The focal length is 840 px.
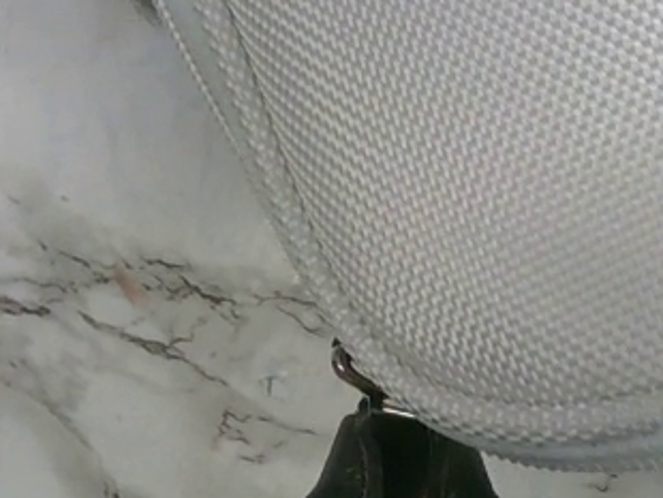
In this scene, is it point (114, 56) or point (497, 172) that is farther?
point (114, 56)

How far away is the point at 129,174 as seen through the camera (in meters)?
0.238

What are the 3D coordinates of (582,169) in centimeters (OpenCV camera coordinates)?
(3.1, -1.0, 10.2)

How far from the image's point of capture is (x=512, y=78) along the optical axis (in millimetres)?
103

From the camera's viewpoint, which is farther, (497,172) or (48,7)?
(48,7)

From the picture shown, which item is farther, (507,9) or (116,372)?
(116,372)

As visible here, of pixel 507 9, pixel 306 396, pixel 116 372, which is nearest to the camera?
pixel 507 9

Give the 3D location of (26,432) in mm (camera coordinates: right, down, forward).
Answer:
(-90, 55, 261)

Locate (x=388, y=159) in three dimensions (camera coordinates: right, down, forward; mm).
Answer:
(8, -12, 111)

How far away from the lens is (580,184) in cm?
10.3

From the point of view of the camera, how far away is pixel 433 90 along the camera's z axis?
0.109 m

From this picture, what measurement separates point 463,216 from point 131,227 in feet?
0.481

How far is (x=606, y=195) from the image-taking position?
0.102 m

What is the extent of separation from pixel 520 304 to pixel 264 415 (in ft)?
0.441

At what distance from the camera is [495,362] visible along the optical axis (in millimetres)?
112

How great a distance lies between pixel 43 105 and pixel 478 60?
0.170 meters

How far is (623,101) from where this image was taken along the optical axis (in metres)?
0.096

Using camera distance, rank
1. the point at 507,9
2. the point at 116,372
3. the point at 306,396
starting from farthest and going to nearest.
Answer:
the point at 116,372
the point at 306,396
the point at 507,9

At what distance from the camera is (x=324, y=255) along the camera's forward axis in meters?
0.121

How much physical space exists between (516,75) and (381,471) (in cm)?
5.7

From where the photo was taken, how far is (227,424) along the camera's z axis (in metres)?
0.236

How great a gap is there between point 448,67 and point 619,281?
3.5 cm

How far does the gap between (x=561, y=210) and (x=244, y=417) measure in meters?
0.148
